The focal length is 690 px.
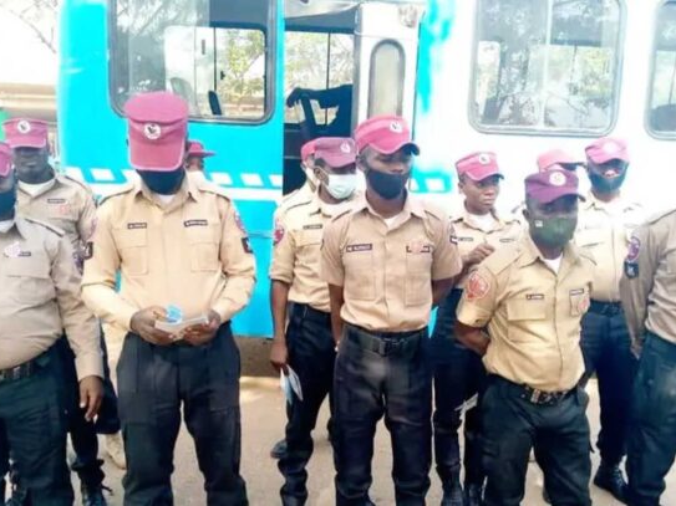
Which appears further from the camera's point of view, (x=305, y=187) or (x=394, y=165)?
(x=305, y=187)

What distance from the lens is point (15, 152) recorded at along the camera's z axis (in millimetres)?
3448

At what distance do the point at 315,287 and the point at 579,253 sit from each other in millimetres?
1244

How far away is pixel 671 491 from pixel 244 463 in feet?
7.26

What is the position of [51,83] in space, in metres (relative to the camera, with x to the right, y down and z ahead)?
(-7.82, -4.63, 18.81)

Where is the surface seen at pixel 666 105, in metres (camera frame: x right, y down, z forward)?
(2.08, -0.94, 4.38)

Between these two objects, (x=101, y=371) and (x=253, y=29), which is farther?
(x=253, y=29)

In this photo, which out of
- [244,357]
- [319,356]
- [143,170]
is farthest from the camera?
[244,357]

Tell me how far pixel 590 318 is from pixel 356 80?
1.97 meters

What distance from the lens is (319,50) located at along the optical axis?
5800 millimetres

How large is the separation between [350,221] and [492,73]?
2001 mm

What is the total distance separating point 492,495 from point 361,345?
0.77 metres

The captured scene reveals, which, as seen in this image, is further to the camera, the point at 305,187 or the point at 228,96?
the point at 228,96

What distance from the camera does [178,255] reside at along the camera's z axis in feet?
8.37

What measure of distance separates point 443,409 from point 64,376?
171cm

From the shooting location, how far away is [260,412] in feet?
14.4

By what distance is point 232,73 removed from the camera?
4.39 m

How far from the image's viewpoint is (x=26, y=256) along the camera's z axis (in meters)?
2.57

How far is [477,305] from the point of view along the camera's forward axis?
8.73 feet

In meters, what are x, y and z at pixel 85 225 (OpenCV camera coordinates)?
(-1.30, -0.14, 3.53)

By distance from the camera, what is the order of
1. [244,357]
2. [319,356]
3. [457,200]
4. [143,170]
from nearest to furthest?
[143,170] < [319,356] < [457,200] < [244,357]

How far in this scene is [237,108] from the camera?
4.36m

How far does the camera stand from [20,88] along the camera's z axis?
62.2ft
